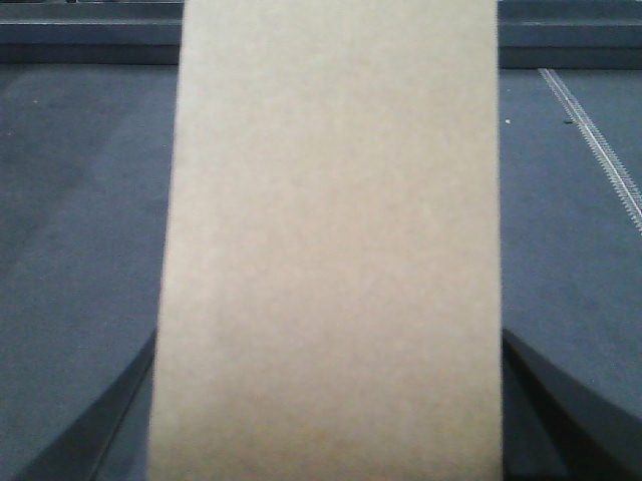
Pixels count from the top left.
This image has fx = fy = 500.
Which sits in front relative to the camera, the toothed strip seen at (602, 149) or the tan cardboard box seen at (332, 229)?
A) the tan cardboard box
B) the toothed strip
A
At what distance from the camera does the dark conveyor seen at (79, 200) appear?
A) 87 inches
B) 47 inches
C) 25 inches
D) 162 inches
C
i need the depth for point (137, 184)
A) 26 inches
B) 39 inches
A
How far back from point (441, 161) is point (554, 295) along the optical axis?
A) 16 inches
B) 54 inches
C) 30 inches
A
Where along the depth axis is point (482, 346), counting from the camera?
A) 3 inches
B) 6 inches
A
